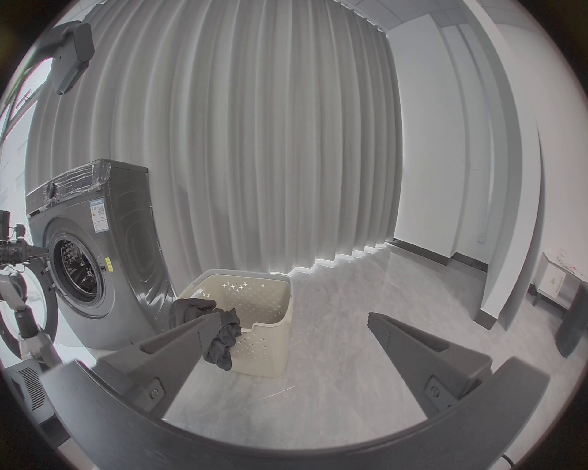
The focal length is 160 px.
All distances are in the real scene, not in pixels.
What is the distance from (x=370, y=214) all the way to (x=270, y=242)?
3.334ft

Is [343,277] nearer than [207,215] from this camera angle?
No

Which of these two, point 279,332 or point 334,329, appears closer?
point 279,332

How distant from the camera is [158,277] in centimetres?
65.7

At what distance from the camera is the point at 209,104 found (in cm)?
67.5

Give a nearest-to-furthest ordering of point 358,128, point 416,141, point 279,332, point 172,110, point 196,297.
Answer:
point 279,332
point 196,297
point 172,110
point 358,128
point 416,141

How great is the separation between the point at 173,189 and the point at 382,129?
1.788m

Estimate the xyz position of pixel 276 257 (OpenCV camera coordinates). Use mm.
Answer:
(-129, 161, 1143)

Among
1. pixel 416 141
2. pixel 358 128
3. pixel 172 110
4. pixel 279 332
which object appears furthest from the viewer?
pixel 416 141

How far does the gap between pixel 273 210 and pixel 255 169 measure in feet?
0.912

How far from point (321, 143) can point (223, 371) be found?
143.6cm

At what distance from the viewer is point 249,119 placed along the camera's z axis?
2.568 feet

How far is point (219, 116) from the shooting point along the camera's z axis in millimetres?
710

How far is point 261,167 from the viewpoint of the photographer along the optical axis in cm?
89.1

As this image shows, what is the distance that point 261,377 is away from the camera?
0.485 metres

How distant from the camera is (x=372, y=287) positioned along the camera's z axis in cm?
104.8

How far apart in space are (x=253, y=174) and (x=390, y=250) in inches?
64.89

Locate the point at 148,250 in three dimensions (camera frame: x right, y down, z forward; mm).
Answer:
(-698, 76, 595)

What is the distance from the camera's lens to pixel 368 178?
4.319 feet

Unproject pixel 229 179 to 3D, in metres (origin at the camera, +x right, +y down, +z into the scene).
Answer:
(-0.364, -0.314, 0.829)

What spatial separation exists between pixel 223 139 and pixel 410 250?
2.088 meters

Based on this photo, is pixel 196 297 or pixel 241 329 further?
pixel 196 297

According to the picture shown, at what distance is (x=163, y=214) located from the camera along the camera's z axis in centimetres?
73.5
